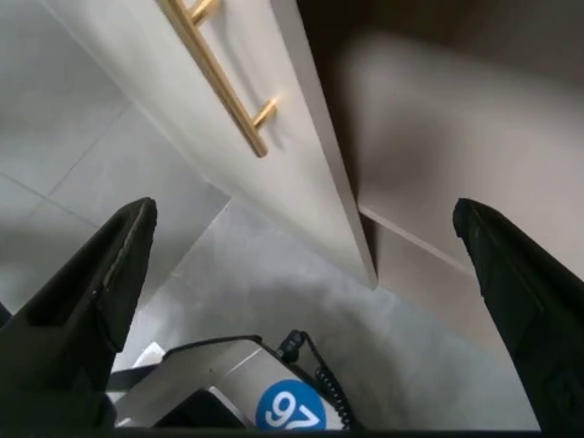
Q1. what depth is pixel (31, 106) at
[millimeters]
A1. 516

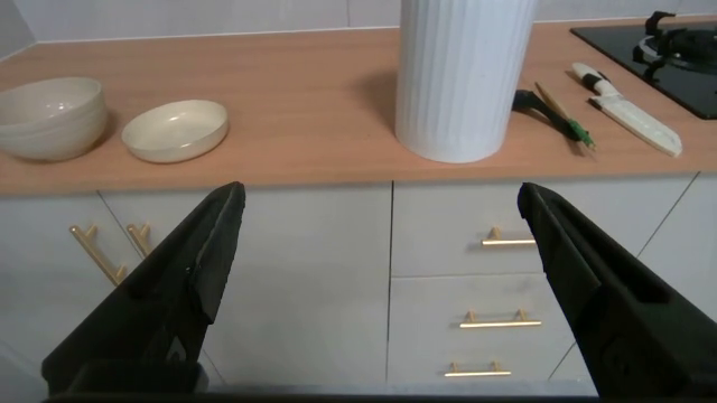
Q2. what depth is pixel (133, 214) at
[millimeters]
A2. 497

